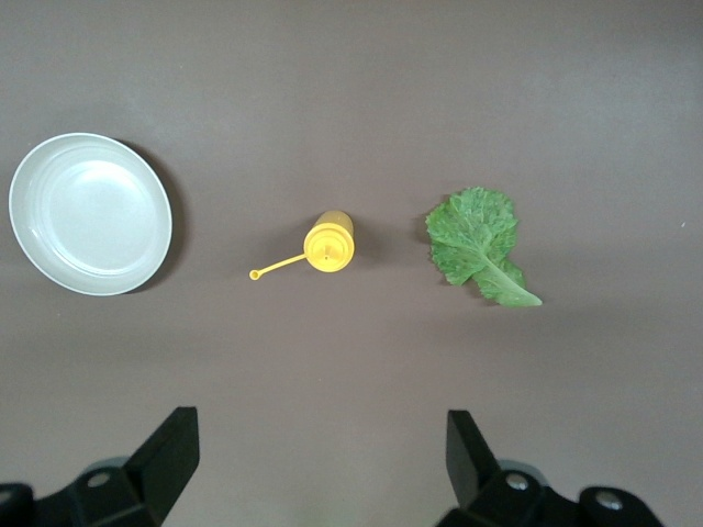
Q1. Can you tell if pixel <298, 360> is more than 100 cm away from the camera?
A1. No.

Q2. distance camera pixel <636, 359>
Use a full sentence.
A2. Pixel <636, 359> is at a depth of 57.5 cm.

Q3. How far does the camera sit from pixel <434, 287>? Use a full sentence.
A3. The distance between the camera and pixel <434, 287> comes out to 55.7 cm.

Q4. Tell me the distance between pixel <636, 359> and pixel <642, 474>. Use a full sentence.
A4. The direct distance between pixel <636, 359> and pixel <642, 474> works out to 18.3 cm.

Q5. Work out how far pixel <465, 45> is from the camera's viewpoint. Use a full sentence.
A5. The z-distance from the camera to pixel <465, 45> is 49.4 cm.

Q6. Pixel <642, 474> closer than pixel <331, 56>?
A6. No.

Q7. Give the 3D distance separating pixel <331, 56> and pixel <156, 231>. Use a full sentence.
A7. Between pixel <331, 56> and pixel <156, 231>, the distance is 30.3 cm.

